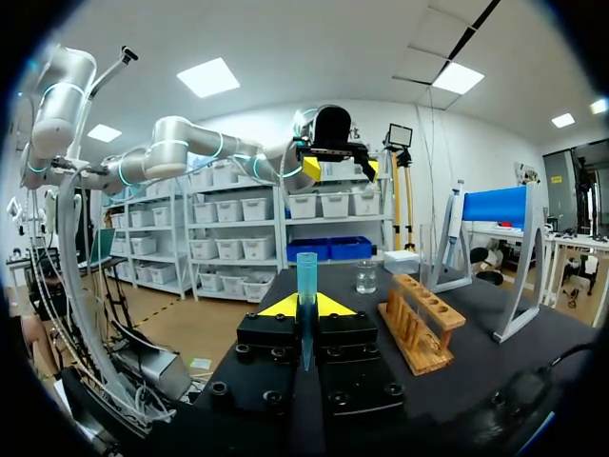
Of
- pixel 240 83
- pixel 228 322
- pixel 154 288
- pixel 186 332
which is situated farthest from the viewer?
pixel 154 288

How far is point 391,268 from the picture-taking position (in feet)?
2.265

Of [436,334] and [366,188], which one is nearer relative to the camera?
[436,334]

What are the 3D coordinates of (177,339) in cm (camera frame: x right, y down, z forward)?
(-113.8, 101.8, 124.4)

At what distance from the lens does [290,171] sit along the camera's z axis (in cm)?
52.5

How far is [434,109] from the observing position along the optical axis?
238.7cm

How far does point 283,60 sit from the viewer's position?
1619mm

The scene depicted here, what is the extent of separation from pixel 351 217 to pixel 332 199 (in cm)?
25.8

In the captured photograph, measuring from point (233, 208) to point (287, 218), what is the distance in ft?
2.055

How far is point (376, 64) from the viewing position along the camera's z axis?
5.383 ft

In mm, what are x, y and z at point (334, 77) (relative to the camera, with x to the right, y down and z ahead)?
(314, -1754, 1968)

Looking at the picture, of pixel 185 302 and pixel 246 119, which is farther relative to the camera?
pixel 246 119

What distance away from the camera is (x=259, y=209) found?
2077 mm

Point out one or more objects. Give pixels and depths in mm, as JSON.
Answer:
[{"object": "pipette", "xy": [457, 204], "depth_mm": 387}]

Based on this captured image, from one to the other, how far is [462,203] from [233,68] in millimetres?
2398

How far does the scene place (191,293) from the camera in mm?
2308

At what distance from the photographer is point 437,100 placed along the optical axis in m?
2.163

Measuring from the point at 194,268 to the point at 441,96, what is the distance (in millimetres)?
4215
